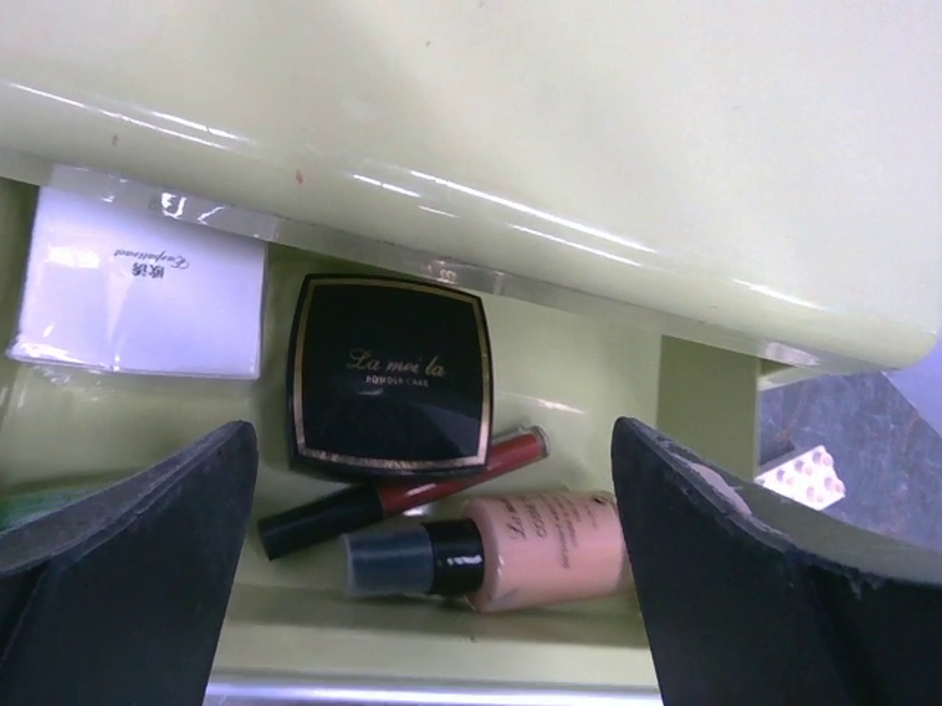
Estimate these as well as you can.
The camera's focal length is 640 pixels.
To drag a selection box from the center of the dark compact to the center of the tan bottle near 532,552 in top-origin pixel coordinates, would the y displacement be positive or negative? positive
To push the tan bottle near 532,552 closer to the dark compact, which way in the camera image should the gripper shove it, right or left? left
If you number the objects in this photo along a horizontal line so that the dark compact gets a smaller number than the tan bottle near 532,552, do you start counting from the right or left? left
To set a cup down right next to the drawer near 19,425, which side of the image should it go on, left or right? left
